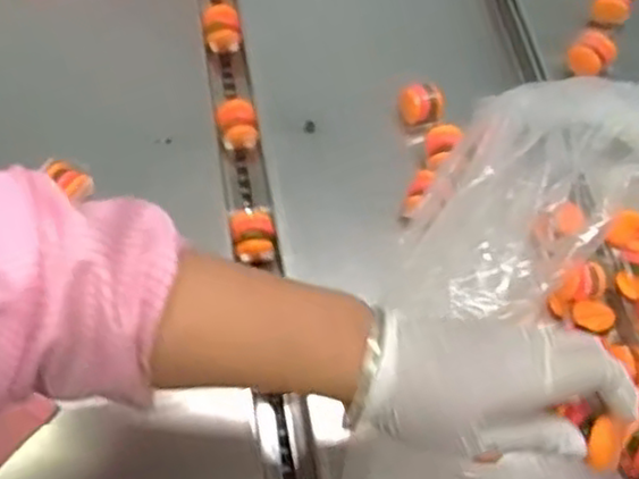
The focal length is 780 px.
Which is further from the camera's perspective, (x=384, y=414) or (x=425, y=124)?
(x=425, y=124)

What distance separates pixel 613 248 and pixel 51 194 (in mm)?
385

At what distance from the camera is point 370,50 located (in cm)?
145.4

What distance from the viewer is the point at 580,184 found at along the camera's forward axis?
1.856 feet

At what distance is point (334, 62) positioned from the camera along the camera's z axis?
1.52 m

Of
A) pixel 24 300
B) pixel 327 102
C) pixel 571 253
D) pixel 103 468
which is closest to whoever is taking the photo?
pixel 24 300

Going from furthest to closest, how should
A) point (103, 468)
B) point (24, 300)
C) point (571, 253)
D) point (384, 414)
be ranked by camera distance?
point (103, 468) > point (571, 253) > point (384, 414) > point (24, 300)

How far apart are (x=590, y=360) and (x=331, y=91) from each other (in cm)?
123.5

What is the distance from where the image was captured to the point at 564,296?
1.746 ft

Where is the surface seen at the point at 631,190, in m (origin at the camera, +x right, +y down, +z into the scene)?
(0.219, -0.034, 0.554)

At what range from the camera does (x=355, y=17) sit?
1.45 m

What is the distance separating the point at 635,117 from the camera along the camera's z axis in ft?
1.84

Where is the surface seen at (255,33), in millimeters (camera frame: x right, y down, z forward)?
(-125, -403, 1530)

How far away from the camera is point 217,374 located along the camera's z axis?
0.37 meters

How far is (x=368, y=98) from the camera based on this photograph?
1492 millimetres

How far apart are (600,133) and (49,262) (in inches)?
16.12

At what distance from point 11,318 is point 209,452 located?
303 mm

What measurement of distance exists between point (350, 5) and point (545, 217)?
1.00 metres

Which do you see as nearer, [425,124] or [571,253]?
[571,253]

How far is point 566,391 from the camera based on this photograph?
0.37 meters

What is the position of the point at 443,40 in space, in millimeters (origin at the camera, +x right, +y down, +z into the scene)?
(219, -353, 1397)

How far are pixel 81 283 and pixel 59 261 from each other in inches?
0.55

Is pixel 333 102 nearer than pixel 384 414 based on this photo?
No
